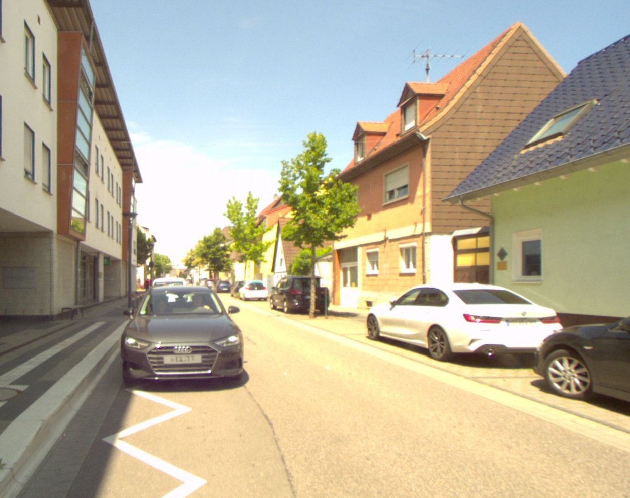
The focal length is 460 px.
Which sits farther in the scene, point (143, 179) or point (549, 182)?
point (143, 179)

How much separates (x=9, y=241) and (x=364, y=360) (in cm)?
1158

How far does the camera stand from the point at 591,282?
12759 millimetres

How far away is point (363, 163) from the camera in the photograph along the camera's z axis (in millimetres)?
23587

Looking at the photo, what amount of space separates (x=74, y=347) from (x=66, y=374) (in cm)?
300

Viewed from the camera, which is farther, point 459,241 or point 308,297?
point 308,297

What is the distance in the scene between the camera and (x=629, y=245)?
1197cm

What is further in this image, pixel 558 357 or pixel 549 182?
pixel 549 182

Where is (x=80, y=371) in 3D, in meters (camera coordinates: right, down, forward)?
(-3.82, 2.00, 6.73)

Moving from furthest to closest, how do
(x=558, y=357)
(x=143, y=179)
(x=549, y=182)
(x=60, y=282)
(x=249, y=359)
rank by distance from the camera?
1. (x=143, y=179)
2. (x=60, y=282)
3. (x=549, y=182)
4. (x=249, y=359)
5. (x=558, y=357)

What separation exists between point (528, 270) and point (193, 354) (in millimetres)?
11732

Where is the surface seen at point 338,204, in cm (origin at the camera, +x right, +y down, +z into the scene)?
(66, -166, 1843)

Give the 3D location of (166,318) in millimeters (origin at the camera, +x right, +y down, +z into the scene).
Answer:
(-2797, 1301, 8193)

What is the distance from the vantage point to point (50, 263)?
13405mm

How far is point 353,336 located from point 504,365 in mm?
4604

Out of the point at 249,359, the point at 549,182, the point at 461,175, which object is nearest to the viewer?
the point at 249,359

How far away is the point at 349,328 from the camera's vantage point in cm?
1587

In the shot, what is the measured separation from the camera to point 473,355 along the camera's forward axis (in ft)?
28.4

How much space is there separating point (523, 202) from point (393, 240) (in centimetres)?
721

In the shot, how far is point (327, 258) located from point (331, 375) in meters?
23.6

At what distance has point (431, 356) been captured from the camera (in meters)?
9.47

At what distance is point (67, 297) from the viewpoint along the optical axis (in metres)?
15.1

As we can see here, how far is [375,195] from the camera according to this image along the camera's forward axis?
23259mm
